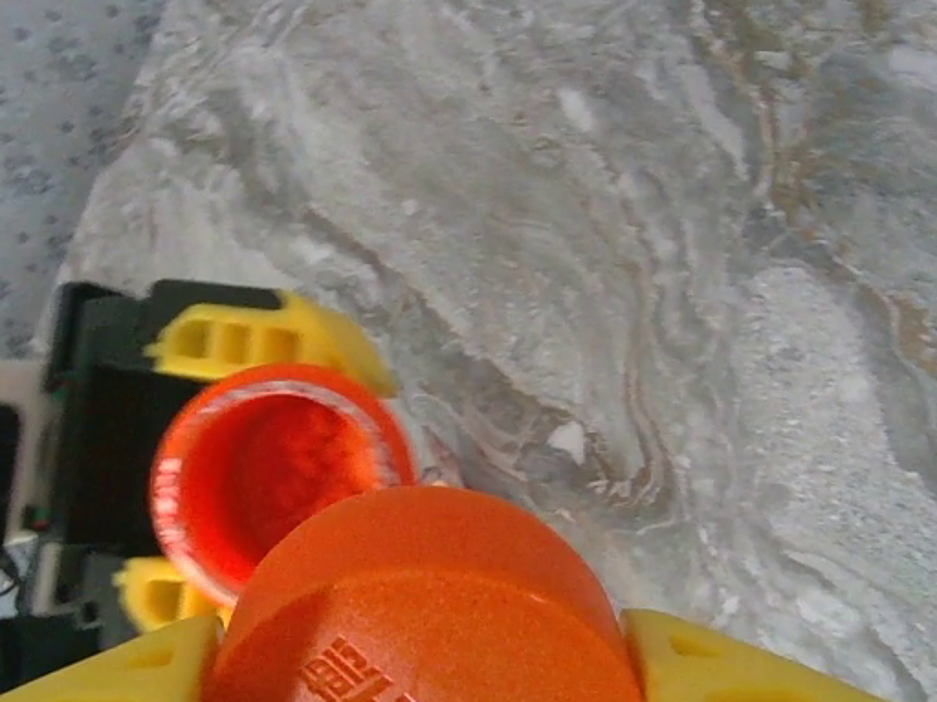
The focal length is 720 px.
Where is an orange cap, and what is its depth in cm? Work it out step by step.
Position in the image: (420, 664)
Edge pixels: (217, 655), (628, 655)
Span in the image = 628 - 217 = 411 px
Actual span ≈ 4.4 cm
Depth = focal length * actual span / span in the image = 720 * 4.4 / 411 = 7.7 cm
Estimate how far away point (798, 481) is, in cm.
30.4
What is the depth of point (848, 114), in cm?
31.2
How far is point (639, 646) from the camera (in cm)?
8.5
